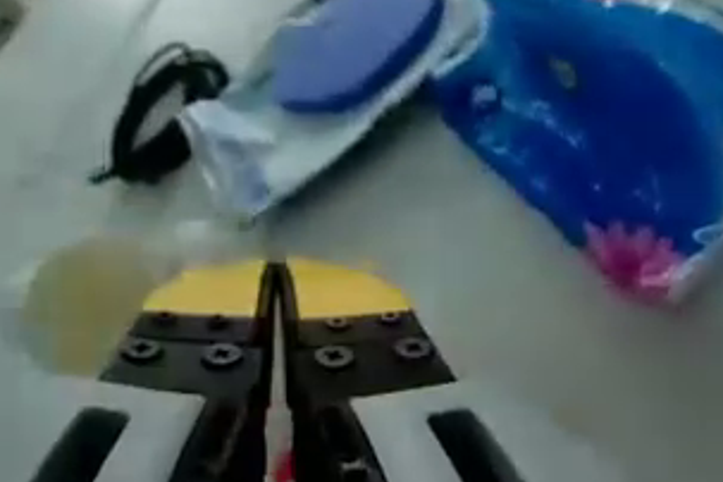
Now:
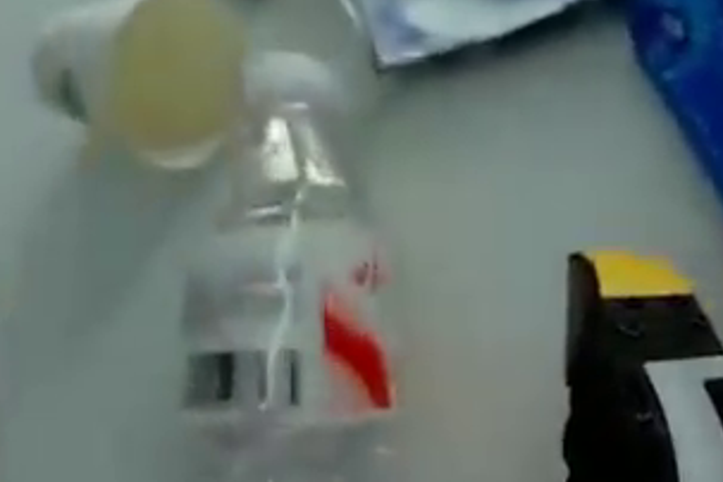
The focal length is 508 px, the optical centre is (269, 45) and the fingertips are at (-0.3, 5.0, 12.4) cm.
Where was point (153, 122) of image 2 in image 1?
[78, 346]
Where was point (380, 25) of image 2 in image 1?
[236, 190]
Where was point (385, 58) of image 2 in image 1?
[242, 217]
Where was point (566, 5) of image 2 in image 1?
[376, 120]
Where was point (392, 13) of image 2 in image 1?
[247, 175]
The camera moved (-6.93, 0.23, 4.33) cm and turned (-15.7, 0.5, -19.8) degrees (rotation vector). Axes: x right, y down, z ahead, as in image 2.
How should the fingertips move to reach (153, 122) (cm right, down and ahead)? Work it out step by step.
Match in image 1: (78, 346)
Lens distortion: too large to triangulate
Estimated depth ≈ 17.5 cm
Right of the camera = (x - centre x) × depth / focal length = (153 - 269) × 17.5 / 508 = -4.0 cm
Down from the camera = (y - centre y) × depth / focal length = (122 - 45) × 17.5 / 508 = 2.7 cm
From the fingertips = (right, down, depth) - fingertips = (-4.0, 2.7, 17.5) - (-0.3, 5.0, 12.4) = (-3.7, -2.3, 5.1) cm
Would the fingertips close on that exact spot? no
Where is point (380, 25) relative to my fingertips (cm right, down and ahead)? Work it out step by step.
Match in image 1: (236, 190)
Lens distortion: small
With the camera's turn undone = (236, 190) rotated by (15.7, -0.5, 19.8) degrees = (211, 30)
Parallax in x = 211 - 380 = -169 px
Pixels from centre = 211 - 269 = -58 px
Depth = (focal length × move right - pixels from centre × move ahead) / parallax = (508 × (-6.93) - (-58) × 4.33) / (-169) = (-3520.44 - (-251.14)) / (-169) = -3269.3 / (-169) = 19.3 cm
Right of the camera = (x - centre x) × depth / focal length = (380 - 269) × 19.3 / 508 = 4.2 cm
Down from the camera = (y - centre y) × depth / focal length = (25 - 45) × 19.3 / 508 = -0.8 cm
From the fingertips = (right, down, depth) - fingertips = (4.2, -0.8, 19.3) - (-0.3, 5.0, 12.4) = (4.5, -5.8, 6.9) cm
Would the fingertips close on that exact spot? no
